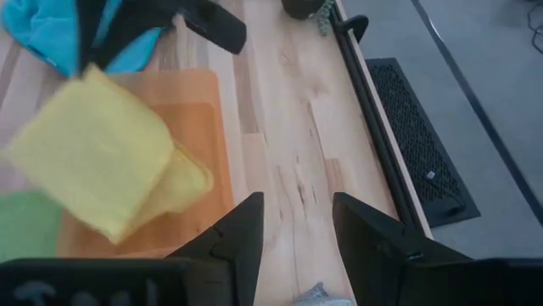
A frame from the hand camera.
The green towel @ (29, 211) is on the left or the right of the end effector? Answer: left
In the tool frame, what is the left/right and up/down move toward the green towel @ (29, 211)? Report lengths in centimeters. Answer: left by 31.2, then down by 12.8
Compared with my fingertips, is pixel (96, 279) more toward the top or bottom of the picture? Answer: bottom
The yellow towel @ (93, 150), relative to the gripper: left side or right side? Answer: left
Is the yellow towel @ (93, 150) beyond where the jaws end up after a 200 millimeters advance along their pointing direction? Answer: no
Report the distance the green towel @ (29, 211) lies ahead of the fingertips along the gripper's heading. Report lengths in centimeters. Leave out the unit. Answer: 19.4
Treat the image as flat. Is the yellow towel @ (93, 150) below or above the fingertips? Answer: above
